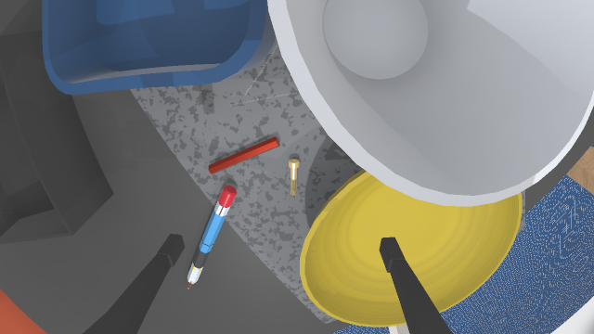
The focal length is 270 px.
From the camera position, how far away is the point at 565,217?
3.397 feet

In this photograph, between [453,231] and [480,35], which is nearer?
[480,35]

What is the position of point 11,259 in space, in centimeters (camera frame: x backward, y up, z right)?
(-25.0, -16.0, -49.4)

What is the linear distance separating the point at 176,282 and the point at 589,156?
4.746 ft

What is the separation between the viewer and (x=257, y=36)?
0.09 m

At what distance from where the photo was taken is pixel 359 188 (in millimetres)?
153

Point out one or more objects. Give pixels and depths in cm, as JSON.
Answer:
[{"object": "bolt", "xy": [293, 175], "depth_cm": 15.8}, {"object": "cup", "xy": [445, 87], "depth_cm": 10.0}, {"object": "pencil", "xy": [211, 233], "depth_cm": 17.5}, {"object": "bin", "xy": [46, 148], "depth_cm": 11.7}, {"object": "bowl", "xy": [424, 238], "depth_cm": 18.0}]

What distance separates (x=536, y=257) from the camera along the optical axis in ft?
3.83

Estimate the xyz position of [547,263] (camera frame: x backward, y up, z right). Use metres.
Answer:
(-1.203, -0.676, 1.760)

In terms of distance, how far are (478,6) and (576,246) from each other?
2423mm

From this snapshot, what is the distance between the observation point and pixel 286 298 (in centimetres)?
21.9

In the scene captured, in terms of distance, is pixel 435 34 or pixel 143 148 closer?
pixel 435 34

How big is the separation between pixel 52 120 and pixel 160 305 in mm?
216

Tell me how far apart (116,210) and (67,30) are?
0.472ft

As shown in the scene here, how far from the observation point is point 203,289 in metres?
0.22

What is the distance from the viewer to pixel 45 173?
0.376 feet

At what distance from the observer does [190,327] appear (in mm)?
254

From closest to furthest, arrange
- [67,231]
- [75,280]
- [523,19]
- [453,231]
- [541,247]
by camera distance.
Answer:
[523,19], [67,231], [453,231], [75,280], [541,247]
